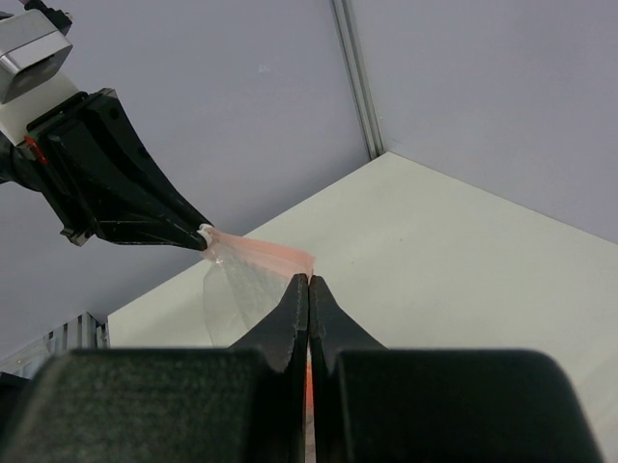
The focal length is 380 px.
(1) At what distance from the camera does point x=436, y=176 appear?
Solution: about 29.9 in
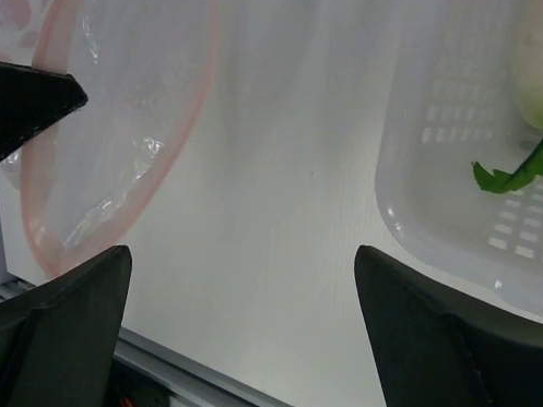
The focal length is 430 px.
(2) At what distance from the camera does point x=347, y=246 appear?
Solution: about 12.8 in
